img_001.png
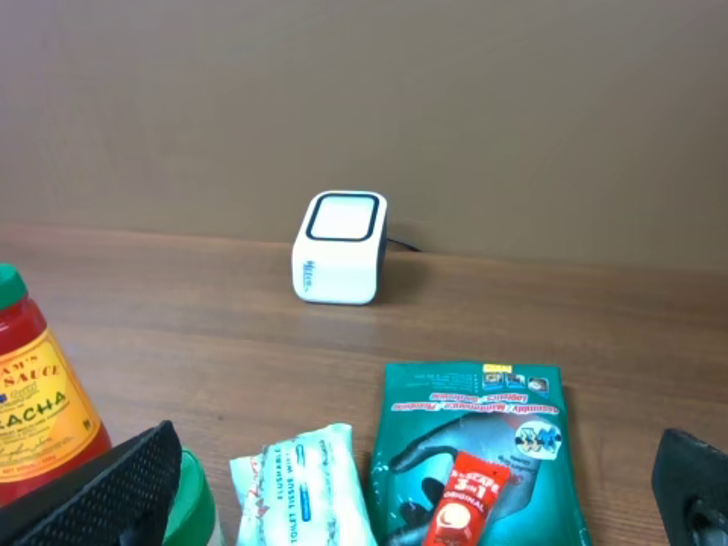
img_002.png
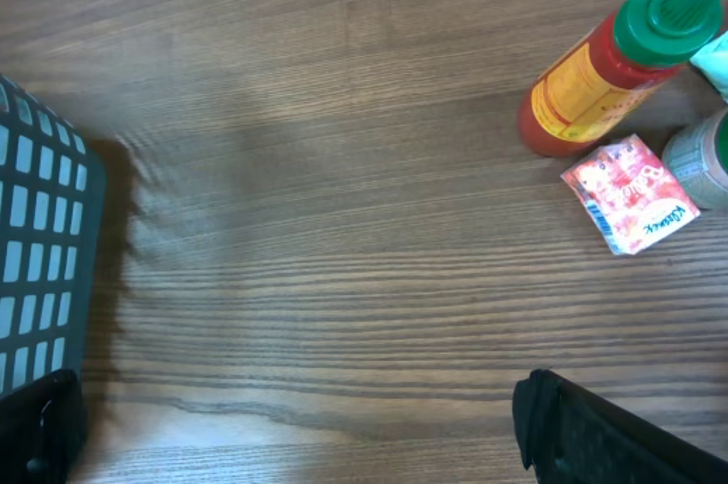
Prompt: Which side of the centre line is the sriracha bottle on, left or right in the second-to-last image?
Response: left

